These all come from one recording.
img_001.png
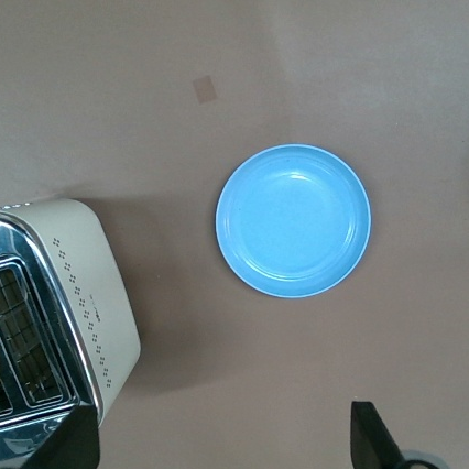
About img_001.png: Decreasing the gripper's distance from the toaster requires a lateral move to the left.
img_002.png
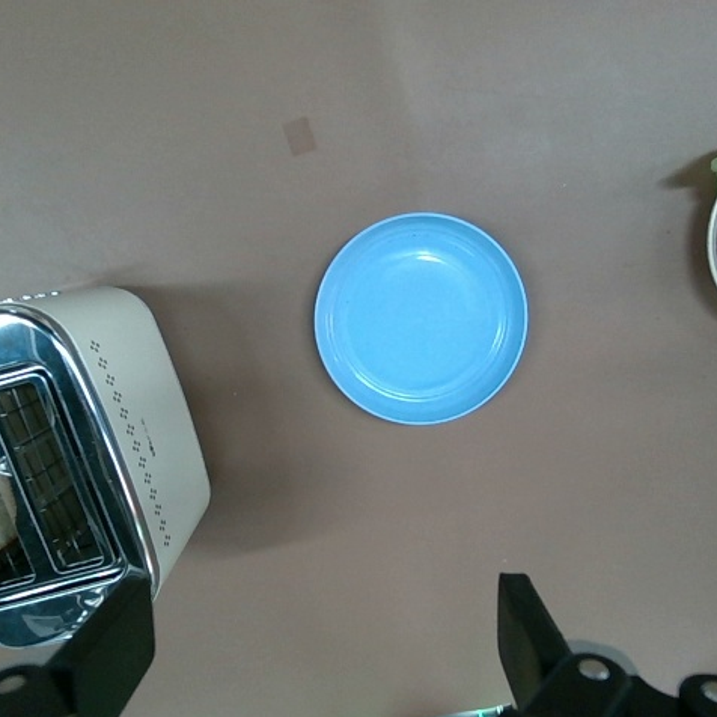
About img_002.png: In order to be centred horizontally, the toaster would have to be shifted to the right.
